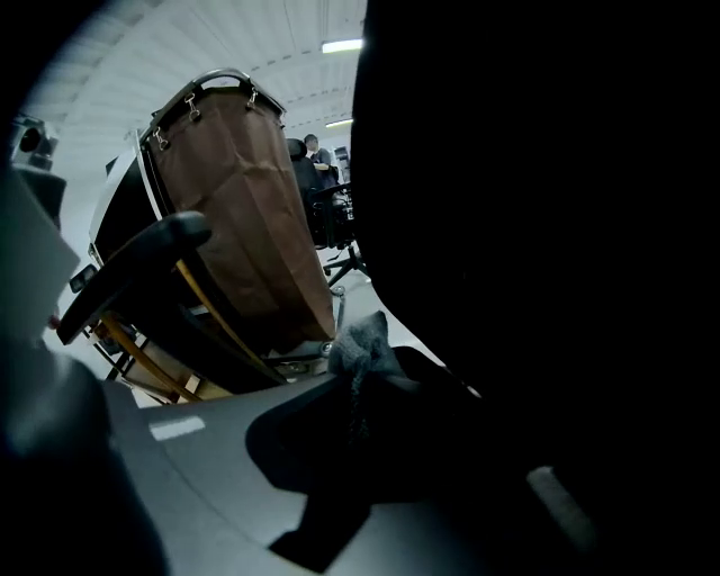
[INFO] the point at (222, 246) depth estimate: 15.2 inches.
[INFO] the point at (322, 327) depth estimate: 25.2 inches.
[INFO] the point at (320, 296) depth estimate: 26.6 inches.
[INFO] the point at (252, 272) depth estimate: 18.1 inches.
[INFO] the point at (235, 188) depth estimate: 12.6 inches.
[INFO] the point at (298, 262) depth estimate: 21.4 inches.
